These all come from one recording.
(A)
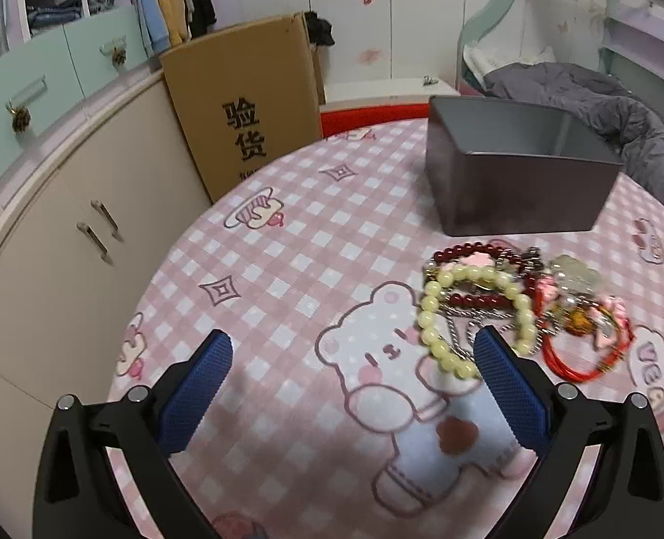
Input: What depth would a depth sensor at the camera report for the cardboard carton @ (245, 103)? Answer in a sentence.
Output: It's 0.766 meters away.
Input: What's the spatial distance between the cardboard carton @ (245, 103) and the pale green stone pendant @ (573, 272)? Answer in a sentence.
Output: I'd say 0.898 meters.
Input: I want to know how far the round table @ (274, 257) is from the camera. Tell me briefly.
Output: Close to 0.202 meters.
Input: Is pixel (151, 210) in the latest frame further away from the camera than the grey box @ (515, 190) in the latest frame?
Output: Yes
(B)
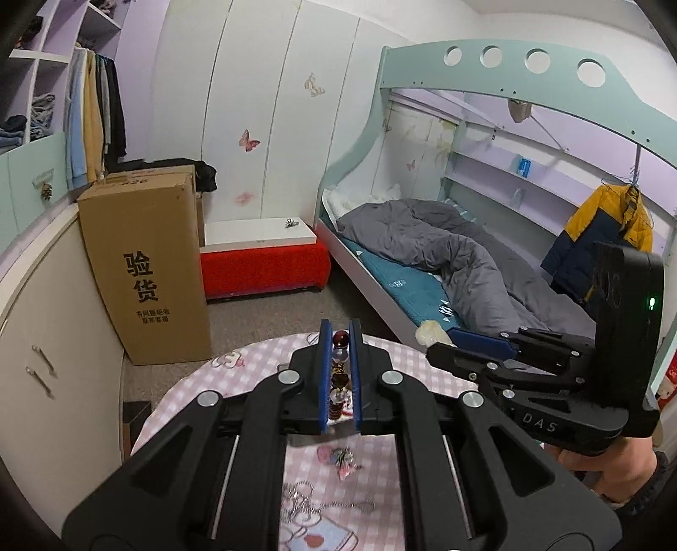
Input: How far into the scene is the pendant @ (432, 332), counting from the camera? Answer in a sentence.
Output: I'd say 0.176 meters.
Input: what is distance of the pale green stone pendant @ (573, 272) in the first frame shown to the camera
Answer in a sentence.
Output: The depth is 0.152 meters.
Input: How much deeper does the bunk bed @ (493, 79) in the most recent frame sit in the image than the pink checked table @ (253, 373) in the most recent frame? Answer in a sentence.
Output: It's 0.390 meters deeper.
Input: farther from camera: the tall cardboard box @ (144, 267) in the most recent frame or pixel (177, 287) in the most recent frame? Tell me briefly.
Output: Pixel (177, 287) in the most recent frame, I'd say.
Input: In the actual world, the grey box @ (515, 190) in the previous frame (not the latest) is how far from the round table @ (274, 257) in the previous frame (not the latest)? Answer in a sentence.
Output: It comes to 0.166 meters.
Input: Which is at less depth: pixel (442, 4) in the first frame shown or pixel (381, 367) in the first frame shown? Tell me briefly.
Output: Pixel (381, 367) in the first frame shown, it seems.
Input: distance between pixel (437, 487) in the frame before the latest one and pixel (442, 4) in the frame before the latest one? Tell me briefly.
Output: Estimated: 1.717 meters.
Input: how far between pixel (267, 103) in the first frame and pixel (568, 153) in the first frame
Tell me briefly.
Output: approx 0.814 meters
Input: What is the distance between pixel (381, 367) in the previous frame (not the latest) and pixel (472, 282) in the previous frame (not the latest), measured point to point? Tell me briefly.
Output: 0.074 meters or so.
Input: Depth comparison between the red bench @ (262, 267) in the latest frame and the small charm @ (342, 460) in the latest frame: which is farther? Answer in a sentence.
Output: My answer is the red bench.
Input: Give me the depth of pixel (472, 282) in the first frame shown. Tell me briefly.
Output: Maybe 0.165 meters.
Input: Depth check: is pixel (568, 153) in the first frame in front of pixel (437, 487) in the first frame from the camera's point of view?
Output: No
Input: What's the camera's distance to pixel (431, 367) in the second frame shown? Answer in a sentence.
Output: I'd say 0.411 meters.
